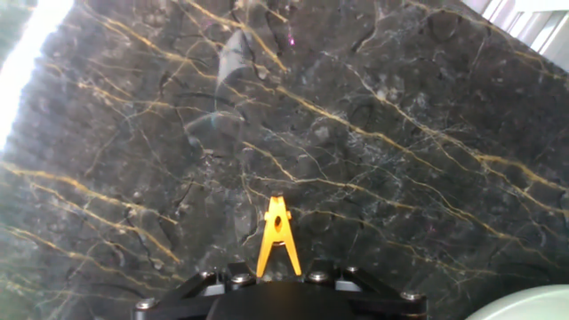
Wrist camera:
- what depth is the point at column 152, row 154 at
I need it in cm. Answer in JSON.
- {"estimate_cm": 25.4}
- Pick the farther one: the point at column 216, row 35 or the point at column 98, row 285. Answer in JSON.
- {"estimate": "point at column 98, row 285"}
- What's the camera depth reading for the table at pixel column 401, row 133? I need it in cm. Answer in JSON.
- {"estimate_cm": 26.1}
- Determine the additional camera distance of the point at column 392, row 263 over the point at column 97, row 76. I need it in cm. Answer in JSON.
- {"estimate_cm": 4.9}
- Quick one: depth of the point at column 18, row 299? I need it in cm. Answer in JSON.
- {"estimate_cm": 27.4}
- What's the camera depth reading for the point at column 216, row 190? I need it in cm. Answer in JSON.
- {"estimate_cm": 26.3}
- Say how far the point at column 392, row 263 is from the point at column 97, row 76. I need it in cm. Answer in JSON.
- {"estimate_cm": 22.9}
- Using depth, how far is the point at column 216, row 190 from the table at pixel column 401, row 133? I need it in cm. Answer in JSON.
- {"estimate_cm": 12.6}
